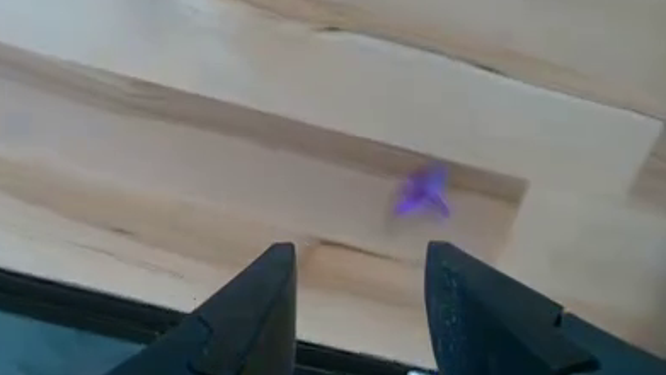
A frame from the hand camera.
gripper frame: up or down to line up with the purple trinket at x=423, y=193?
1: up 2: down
2
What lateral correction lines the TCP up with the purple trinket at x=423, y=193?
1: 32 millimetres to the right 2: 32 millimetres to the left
1
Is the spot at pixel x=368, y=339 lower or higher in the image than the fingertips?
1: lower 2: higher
1
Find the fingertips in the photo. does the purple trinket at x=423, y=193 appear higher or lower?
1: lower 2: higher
2
